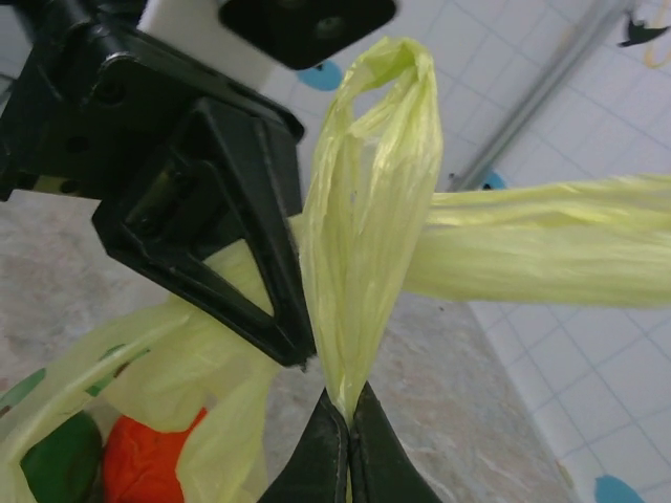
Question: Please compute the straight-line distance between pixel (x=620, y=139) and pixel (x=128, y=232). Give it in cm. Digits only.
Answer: 69.8

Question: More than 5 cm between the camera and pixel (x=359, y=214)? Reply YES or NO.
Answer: YES

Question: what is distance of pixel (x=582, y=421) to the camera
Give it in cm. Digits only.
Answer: 56.0

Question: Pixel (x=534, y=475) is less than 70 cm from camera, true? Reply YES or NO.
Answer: YES

